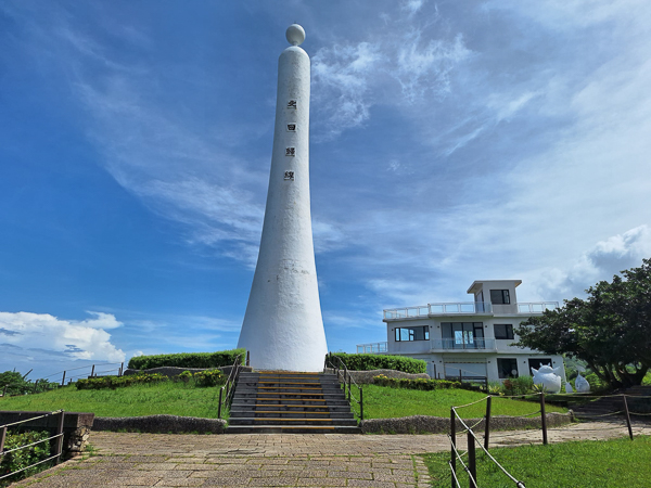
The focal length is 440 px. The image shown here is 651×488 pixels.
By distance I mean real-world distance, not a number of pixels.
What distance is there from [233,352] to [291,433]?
656 centimetres

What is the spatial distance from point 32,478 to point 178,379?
10.3m

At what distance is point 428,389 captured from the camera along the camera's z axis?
16.3 m

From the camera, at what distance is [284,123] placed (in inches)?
832

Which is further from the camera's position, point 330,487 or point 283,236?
point 283,236

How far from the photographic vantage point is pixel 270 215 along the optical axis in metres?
20.3

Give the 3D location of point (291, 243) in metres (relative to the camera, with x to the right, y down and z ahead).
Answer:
(-1.54, -0.02, 19.75)

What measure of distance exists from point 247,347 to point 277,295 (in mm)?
2493

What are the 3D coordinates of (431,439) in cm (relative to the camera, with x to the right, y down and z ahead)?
(236, 437, 977)

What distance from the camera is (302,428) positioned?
429 inches

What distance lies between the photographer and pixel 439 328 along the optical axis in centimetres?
2920

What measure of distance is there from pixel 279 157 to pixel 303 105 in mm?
3014

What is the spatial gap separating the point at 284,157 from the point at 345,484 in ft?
55.2

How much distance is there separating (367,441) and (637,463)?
4.78 metres

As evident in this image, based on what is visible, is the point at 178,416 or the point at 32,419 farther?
the point at 178,416

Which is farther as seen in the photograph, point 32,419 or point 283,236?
point 283,236

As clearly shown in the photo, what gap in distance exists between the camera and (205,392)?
13648 mm

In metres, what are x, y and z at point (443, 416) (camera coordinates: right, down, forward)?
(3.07, 4.51, 11.42)

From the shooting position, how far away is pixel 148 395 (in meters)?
13.7

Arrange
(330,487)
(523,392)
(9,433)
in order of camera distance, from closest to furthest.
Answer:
(330,487) < (9,433) < (523,392)

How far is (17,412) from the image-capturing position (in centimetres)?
686

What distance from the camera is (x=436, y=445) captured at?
29.2 feet

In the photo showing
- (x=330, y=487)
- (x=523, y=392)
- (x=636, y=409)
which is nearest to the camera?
(x=330, y=487)
